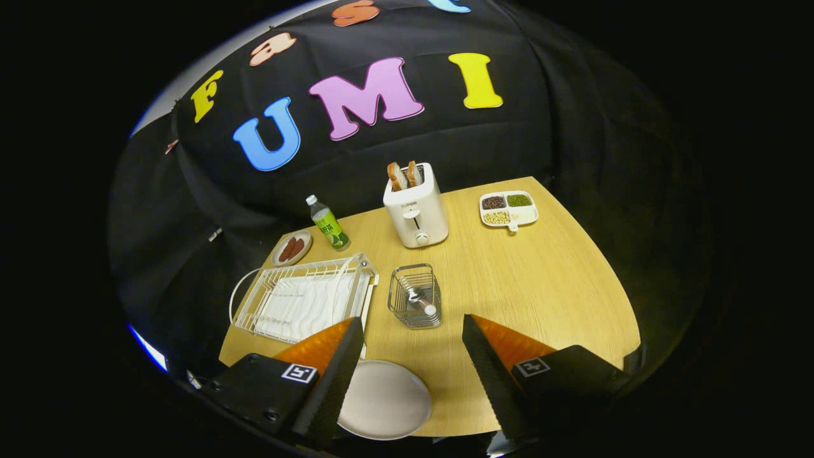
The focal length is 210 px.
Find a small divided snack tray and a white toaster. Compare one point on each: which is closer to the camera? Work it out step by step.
Small divided snack tray: at (507, 207), depth: about 50.1 cm
White toaster: at (414, 205), depth: about 43.1 cm
Depths: 43.1 < 50.1
Closer: white toaster
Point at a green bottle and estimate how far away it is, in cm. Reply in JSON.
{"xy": [323, 217], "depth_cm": 54.9}
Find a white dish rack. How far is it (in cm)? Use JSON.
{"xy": [306, 296], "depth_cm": 49.2}
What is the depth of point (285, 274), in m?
0.612
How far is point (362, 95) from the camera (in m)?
0.538
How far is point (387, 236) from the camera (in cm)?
60.2
